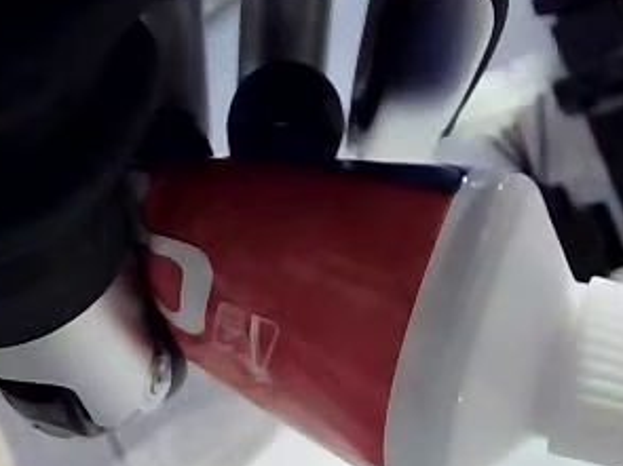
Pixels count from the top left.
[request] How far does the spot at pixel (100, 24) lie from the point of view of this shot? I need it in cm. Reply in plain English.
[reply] That's 5.9 cm.
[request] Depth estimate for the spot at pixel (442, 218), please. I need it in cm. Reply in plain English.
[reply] Roughly 7.3 cm from the viewpoint.
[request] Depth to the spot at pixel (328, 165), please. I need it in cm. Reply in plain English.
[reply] Looks like 8.7 cm.
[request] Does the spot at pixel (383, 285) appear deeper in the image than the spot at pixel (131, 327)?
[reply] No
